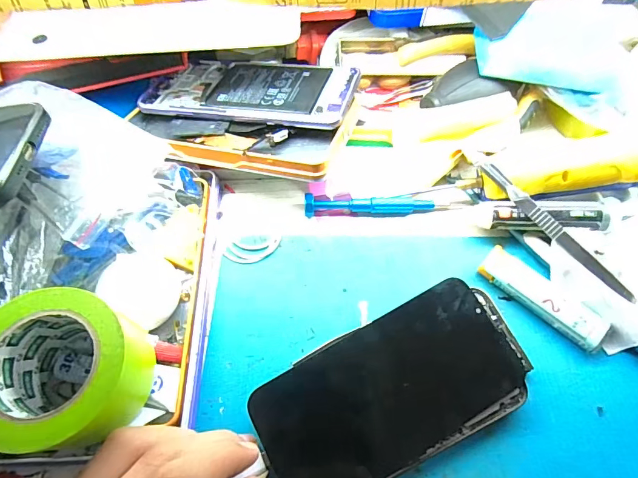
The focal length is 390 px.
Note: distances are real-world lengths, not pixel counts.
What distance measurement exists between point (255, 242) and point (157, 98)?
14.0cm

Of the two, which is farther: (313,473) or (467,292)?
(467,292)

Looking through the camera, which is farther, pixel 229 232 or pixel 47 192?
pixel 229 232

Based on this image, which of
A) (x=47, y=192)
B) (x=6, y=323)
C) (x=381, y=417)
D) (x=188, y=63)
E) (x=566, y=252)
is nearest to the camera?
(x=6, y=323)

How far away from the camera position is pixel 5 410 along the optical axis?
0.533 feet

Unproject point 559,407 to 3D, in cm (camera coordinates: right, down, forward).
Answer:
(13.4, 9.3, 21.8)

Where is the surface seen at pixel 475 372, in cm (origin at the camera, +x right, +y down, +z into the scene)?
(8.5, 7.2, 21.3)

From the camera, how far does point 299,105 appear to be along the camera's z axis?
0.887 ft

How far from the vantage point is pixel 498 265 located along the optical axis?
0.828 ft

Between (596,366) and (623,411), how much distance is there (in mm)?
25

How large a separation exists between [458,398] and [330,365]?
0.230 ft

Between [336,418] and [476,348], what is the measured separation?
0.281 ft

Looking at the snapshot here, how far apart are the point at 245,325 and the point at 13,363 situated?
0.374ft

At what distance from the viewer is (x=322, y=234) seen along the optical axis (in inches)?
10.91

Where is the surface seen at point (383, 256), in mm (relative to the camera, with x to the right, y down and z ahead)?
(43, 12, 264)

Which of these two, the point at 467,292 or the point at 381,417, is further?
the point at 467,292

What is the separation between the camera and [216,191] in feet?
0.92

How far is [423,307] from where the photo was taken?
22.4cm

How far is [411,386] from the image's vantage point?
21.0 centimetres

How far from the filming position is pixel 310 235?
276mm

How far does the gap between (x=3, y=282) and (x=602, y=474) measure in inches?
13.16

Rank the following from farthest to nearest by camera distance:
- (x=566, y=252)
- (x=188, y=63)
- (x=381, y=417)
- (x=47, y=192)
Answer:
(x=188, y=63), (x=566, y=252), (x=47, y=192), (x=381, y=417)

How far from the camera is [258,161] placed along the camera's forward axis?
252 millimetres
